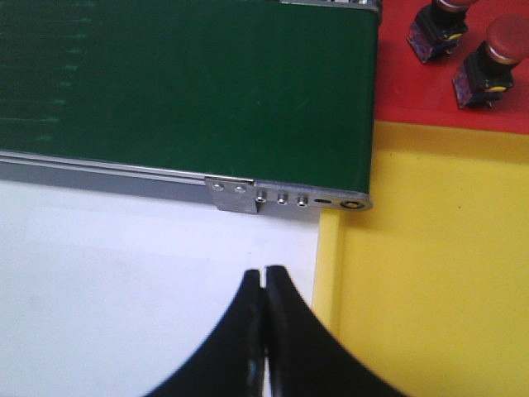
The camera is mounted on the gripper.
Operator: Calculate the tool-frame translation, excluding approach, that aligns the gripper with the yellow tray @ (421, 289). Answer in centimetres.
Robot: right: 11.6 centimetres; down: 10.8 centimetres
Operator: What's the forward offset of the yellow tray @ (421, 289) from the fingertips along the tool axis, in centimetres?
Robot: approximately 16.5 centimetres
